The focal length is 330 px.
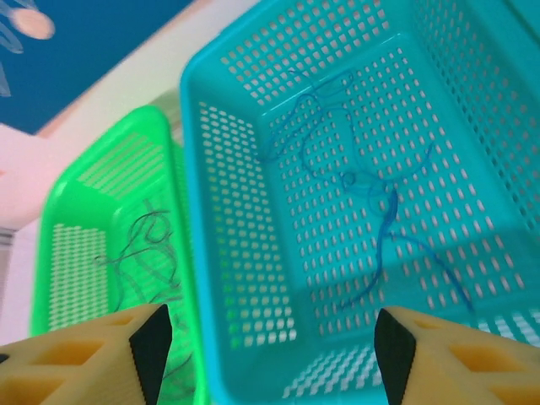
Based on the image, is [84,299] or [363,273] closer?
[363,273]

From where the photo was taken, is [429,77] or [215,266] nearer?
[215,266]

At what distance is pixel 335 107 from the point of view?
36.2 cm

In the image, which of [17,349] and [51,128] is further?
[51,128]

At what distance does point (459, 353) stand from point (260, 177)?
0.313 metres

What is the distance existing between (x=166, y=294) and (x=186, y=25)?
12.82 inches

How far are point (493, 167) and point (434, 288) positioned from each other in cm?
10.5

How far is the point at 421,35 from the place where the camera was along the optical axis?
31.2cm

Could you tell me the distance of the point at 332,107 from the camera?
0.365 metres

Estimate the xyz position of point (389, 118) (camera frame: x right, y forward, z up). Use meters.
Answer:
(0.119, 0.324, 0.083)

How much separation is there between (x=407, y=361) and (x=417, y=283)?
220 millimetres

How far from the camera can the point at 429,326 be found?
0.077 m

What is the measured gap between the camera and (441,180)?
284 mm

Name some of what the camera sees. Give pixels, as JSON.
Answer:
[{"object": "blue cable", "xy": [384, 211]}]

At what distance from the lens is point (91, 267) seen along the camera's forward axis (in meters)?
0.475

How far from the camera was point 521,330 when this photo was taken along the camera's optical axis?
194 mm

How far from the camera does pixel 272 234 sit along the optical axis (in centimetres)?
34.2

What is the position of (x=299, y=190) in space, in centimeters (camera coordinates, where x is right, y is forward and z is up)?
(3.4, 35.8, 1.3)
